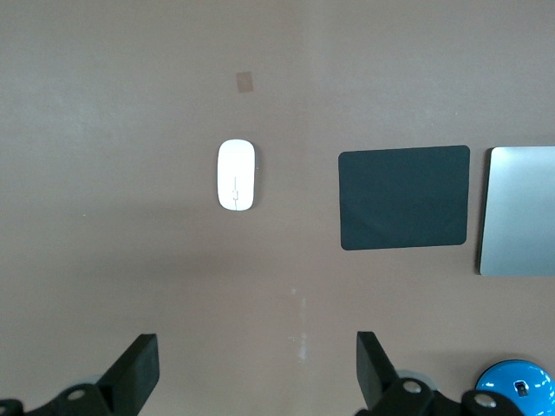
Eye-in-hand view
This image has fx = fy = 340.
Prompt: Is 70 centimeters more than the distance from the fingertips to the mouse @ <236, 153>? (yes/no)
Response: Yes

